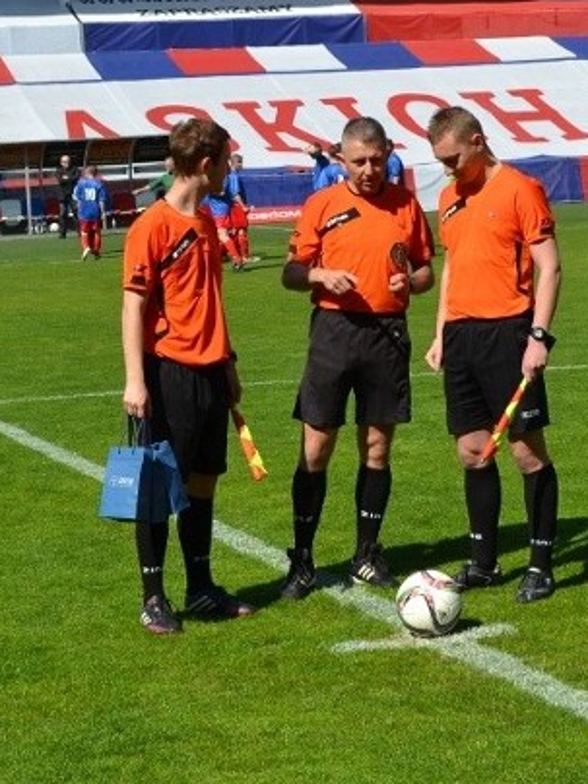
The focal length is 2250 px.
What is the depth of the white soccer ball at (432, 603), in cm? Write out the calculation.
Edge pixels: (395, 603), (462, 603)
Physical size: about 23.3 cm
Size in the image = 462 - 395 = 67 px
Depth = focal length * physical size / size in the image = 2250 * 23.3 / 67 = 782.5 cm
